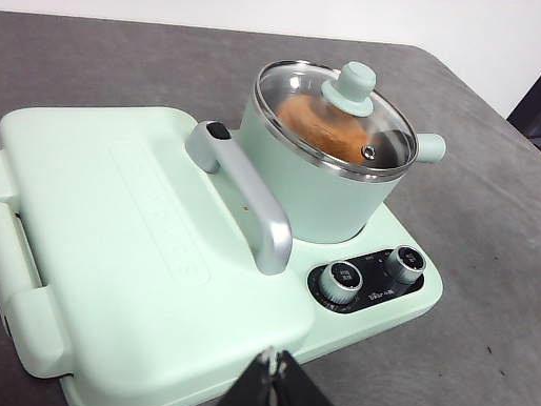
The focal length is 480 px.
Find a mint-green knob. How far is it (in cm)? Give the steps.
Location: (347, 94)
Endpoints: (322, 85), (371, 90)
Span in the image = sqrt((371 - 322)^2 + (90 - 85)^2) = 49 px
Real span ≈ 4.4 cm
Depth = focal length * real span / span in the image = 480 * 4.4 / 49 = 43.1 cm
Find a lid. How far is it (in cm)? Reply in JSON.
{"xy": [320, 109], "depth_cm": 42.9}
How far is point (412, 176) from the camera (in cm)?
69.4
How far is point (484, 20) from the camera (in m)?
1.121
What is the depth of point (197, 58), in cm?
69.4
